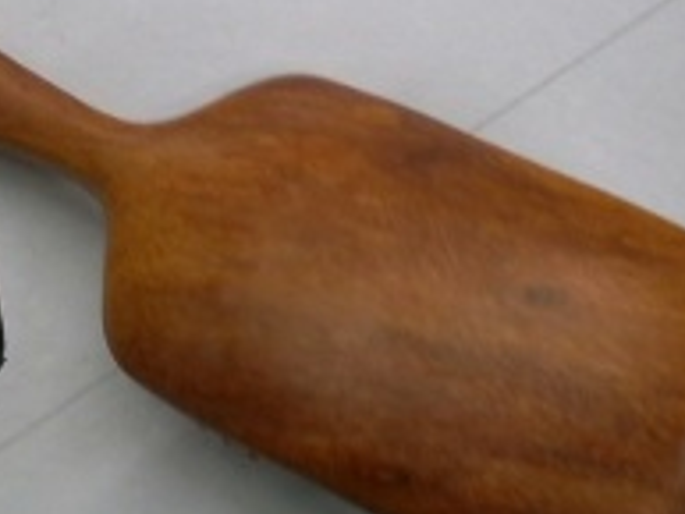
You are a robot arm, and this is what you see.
How far into the scene is the spot at pixel (136, 370), counting from the camera? Answer in a sentence.
I'd estimate 6.0 inches.
Is the spot at pixel (299, 62) more than 4 inches from where the picture was taken? (yes/no)
Yes
Looking at this photo, is the spot at pixel (15, 331) or the spot at pixel (211, 1) farther from where the picture was taken? Answer in a sentence.
It's the spot at pixel (211, 1).
Say which is nearer to the lens: the spot at pixel (619, 83) or the spot at pixel (23, 235). Answer in a sentence.
The spot at pixel (23, 235) is in front.
From the camera, how far is the spot at pixel (544, 402)? Answer in a sentence.
I'd estimate 5.5 inches.
Not the pixel distance, the real one: how far is the spot at pixel (15, 331) from the spot at pixel (211, 1)? Answer in a sentence.
That's roughly 4.1 inches.
